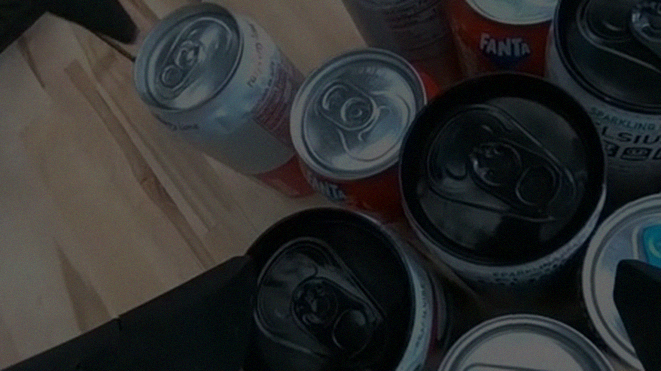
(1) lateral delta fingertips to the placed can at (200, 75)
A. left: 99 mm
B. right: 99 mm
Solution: A
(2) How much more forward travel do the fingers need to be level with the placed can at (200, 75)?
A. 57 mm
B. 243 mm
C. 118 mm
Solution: C
